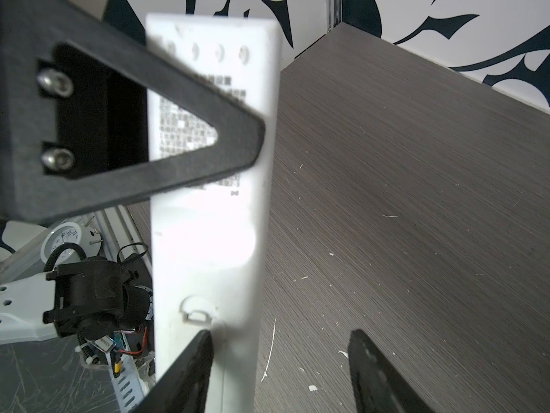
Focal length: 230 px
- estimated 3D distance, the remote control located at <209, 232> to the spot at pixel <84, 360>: 48.2 centimeters
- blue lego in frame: False
